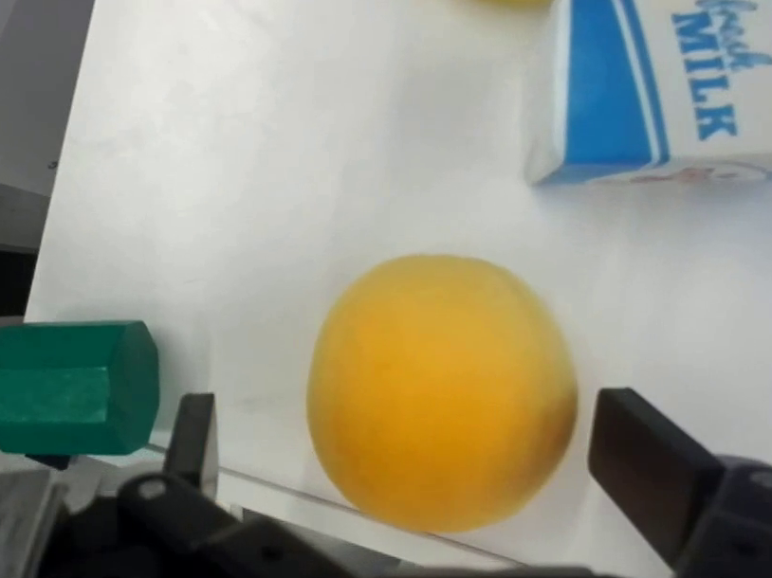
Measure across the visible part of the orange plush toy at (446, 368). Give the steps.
Real span ≈ 7.0 cm
Opposite edges: (426, 533), (460, 257)
Apparent span = sqrt((460 - 426)^2 + (533 - 257)^2) = 278 px
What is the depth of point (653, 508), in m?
0.138
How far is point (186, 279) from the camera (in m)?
0.222
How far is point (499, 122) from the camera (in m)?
0.202
